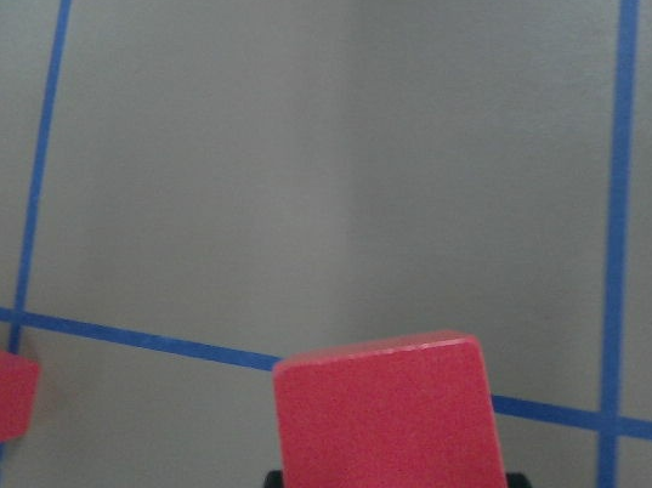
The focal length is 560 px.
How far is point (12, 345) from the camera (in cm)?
40.4
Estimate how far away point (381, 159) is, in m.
0.35
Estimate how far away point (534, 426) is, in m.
0.31
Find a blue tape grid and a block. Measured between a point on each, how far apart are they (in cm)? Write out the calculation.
Blue tape grid: pixel (606, 421), depth ≈ 29.7 cm
Block: pixel (392, 412), depth ≈ 13.6 cm
Gap across the image ≈ 14.3 cm
Depth gap = 29.7 - 13.6 = 16.1 cm
Distance = √(gap across the image² + depth gap²) = √(14.3² + 16.1²) = 21.5 cm
